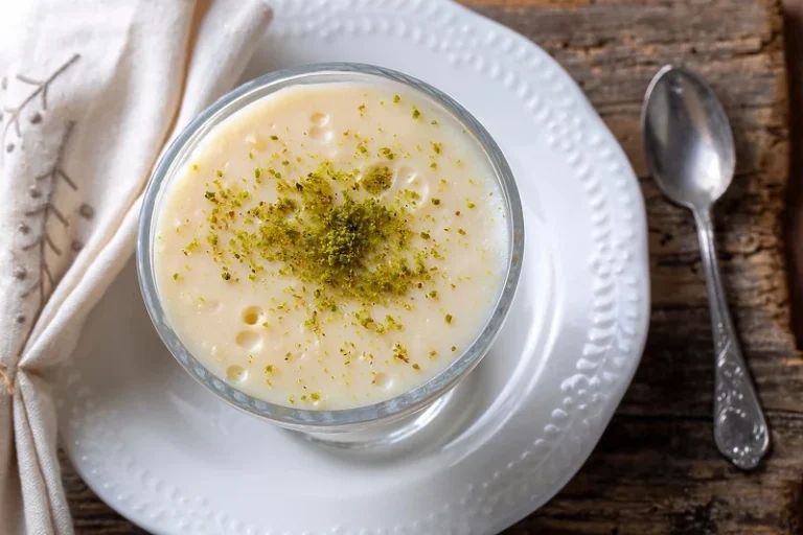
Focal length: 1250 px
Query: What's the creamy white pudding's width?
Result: approx. 9.7cm
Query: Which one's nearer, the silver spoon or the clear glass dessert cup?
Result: the clear glass dessert cup
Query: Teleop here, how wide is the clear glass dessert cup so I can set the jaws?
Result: approx. 10.5cm
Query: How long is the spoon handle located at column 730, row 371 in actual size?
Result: approx. 8.4cm
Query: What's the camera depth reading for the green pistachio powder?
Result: approx. 34.3cm
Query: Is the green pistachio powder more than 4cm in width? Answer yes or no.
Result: yes
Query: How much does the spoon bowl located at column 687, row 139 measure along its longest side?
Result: approx. 5.0cm
